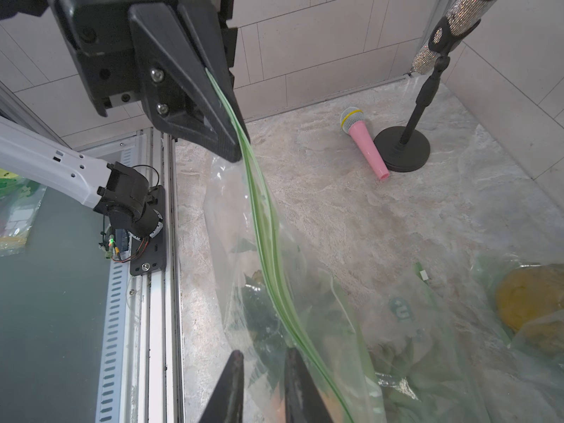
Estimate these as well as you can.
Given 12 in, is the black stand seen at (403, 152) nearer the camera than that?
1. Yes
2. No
2

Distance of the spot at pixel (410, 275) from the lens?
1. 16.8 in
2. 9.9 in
1

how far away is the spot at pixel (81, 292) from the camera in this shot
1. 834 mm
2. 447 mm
2

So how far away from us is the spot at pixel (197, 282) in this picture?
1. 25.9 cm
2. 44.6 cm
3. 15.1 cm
2

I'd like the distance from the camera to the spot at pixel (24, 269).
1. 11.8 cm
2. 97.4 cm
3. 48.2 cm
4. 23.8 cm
3

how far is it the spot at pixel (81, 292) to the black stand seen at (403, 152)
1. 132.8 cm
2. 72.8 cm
2

